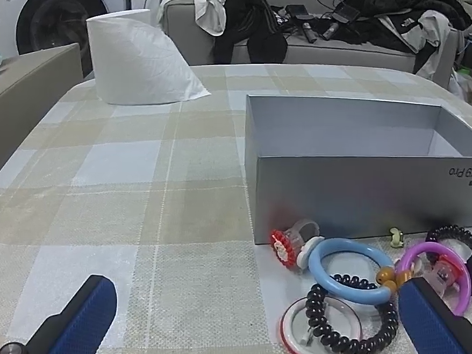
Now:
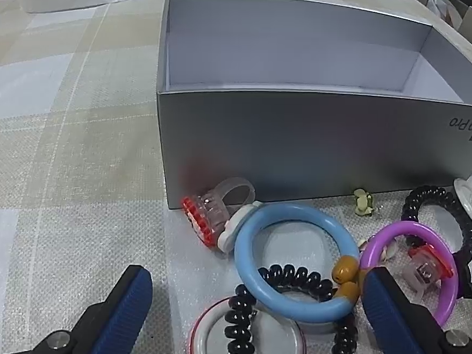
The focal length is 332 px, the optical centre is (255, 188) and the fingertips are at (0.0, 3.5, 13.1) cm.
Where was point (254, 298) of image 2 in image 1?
[325, 292]
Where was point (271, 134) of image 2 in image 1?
[332, 187]
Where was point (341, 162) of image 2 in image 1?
[378, 207]
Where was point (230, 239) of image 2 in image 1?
[305, 258]
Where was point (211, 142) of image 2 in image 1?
[292, 193]
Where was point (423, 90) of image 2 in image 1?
[439, 158]
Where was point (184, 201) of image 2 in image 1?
[273, 233]
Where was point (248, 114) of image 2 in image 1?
[317, 173]
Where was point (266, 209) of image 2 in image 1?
[328, 241]
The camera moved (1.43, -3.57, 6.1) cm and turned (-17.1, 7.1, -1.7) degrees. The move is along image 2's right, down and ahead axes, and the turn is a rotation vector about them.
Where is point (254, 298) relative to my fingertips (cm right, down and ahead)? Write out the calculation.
In image 1: (325, 292)
Lens distortion: small
Without the rotation = (325, 292) rotated by (17.1, -7.1, 1.7) degrees = (279, 190)
Disparity in y = 190 - 298 = -108 px
Pixels from centre = 190 - 188 = 2 px
Depth = (focal length * move down - pixels from centre * move ahead) / disparity = (332 * (-3.57) - 2 * 6.1) / (-108) = (-1185.24 - 12.2) / (-108) = -1197.44 / (-108) = 11.1 cm
Right of the camera = (x - centre x) * depth / focal length = (254 - 255) * 11.1 / 332 = 0.0 cm
Down from the camera = (y - centre y) * depth / focal length = (298 - 188) * 11.1 / 332 = 3.7 cm
From the fingertips = (right, down, depth) - fingertips = (0.0, 3.7, 11.1) - (0.0, 3.5, 13.1) = (0.0, 0.2, -2.0) cm
Is that point where the fingertips would close? yes
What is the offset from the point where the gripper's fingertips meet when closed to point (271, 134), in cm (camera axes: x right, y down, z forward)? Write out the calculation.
In image 1: (332, 187)
Lens distortion: small
Without the rotation = (332, 187) rotated by (17.1, -7.1, 1.7) degrees = (293, 88)
Disparity in y = 88 - 134 = -46 px
Pixels from centre = 88 - 188 = -100 px
Depth = (focal length * move down - pixels from centre * move ahead) / disparity = (332 * (-3.57) - (-100) * 6.1) / (-46) = (-1185.24 - (-610)) / (-46) = -575.24 / (-46) = 12.5 cm
Right of the camera = (x - centre x) * depth / focal length = (271 - 255) * 12.5 / 332 = 0.6 cm
Down from the camera = (y - centre y) * depth / focal length = (134 - 188) * 12.5 / 332 = -2.0 cm
From the fingertips = (right, down, depth) - fingertips = (0.6, -2.0, 12.5) - (0.0, 3.5, 13.1) = (0.6, -5.5, -0.6) cm
Is that point where the fingertips would close? no
